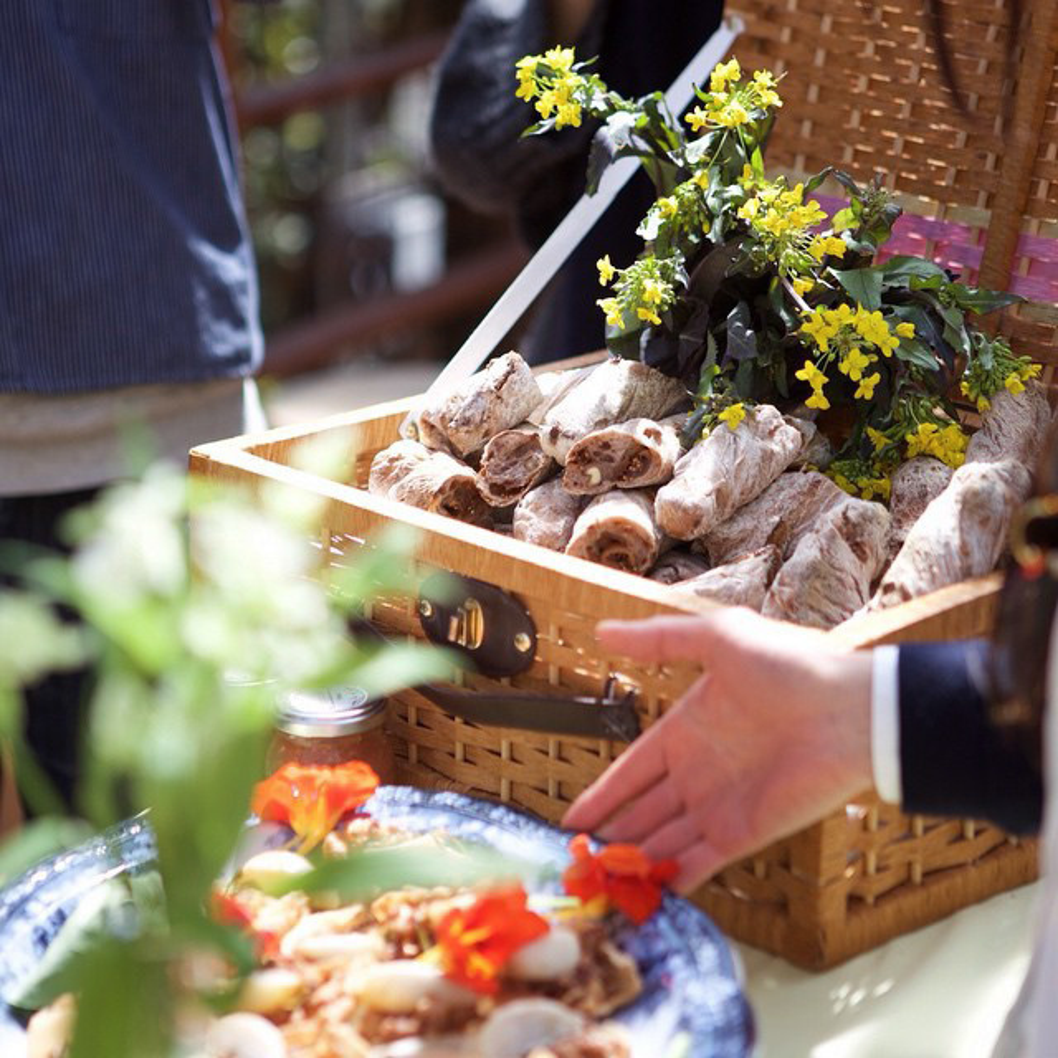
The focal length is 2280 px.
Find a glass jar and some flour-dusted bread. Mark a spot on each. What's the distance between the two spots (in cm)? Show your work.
Glass jar: at (334, 731), depth ≈ 161.7 cm
Flour-dusted bread: at (957, 531), depth ≈ 158.8 cm
Offset across the image ≈ 46.0 cm
Depth offset = 161.7 - 158.8 = 2.9 cm
Straight-line distance = √(offset across the image² + depth offset²) = √(46.0² + 2.9²) = 46.1 cm
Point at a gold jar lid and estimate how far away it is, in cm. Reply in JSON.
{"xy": [329, 713], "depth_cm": 161.8}
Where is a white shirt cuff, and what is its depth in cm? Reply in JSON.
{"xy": [885, 724], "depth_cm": 140.9}
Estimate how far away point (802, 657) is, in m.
1.431
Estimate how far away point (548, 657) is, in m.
1.587
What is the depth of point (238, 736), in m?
1.245
